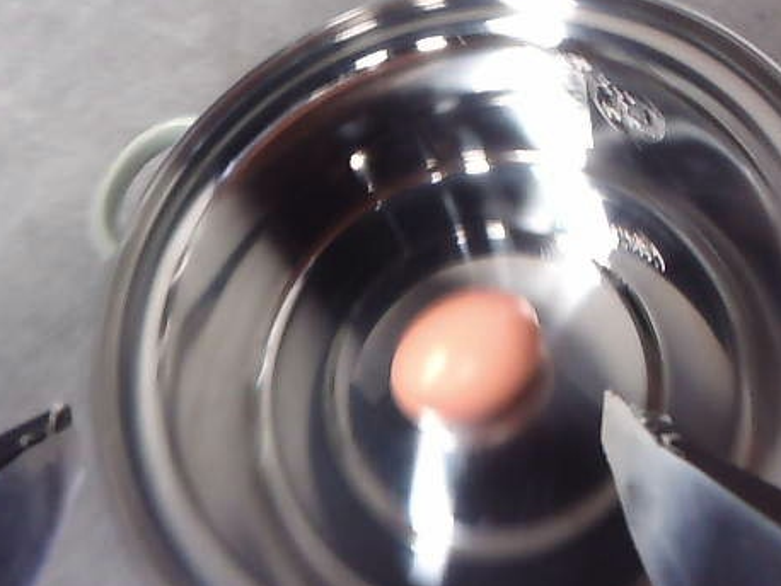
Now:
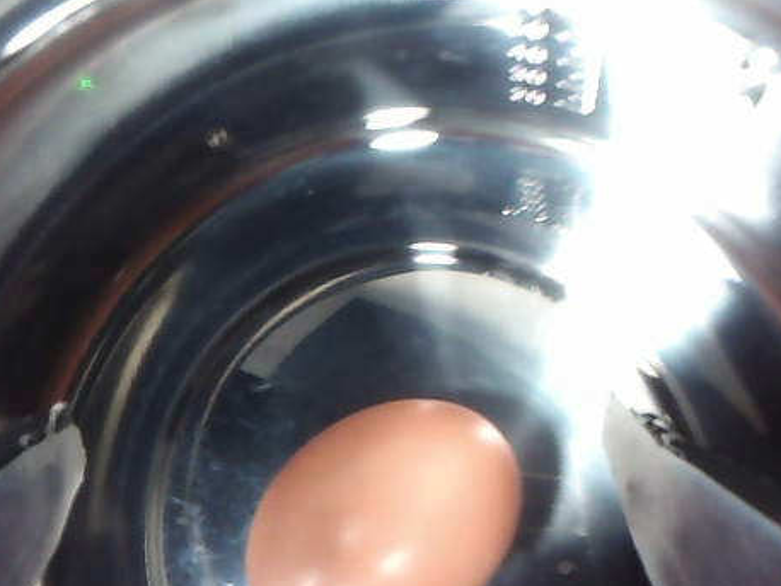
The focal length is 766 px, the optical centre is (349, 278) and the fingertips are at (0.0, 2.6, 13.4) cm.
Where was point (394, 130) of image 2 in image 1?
[479, 166]
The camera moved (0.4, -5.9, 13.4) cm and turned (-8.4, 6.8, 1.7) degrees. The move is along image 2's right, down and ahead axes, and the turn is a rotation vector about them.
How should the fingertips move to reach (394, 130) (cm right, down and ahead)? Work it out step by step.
Same point in image 1: (479, 166)
Lens distortion: small
With the camera's turn undone = (479, 166) rotated by (8.4, -6.8, -1.7) degrees = (384, 47)
Parallax in y = 47 − 130 = -83 px
Pixels from centre = 47 − 278 = -231 px
Depth = (focal length × move down − pixels from centre × move ahead) ÷ parallax = (766 × (-5.9) − (-231) × 13.4) ÷ (-83) = (-4519.4 − (-3095.4)) ÷ (-83) = -1424 ÷ (-83) = 17.2 cm
Right of the camera = (x − centre x) × depth ÷ focal length = (394 − 349) × 17.2 ÷ 766 = 1.0 cm
Down from the camera = (y − centre y) × depth ÷ focal length = (130 − 278) × 17.2 ÷ 766 = -3.3 cm
Offset = (right, down, depth) − fingertips = (1.0, -3.3, 17.2) − (0.0, 2.6, 13.4) = (1.0, -5.9, 3.8) cm
Would closing now pinch that exact spot? no
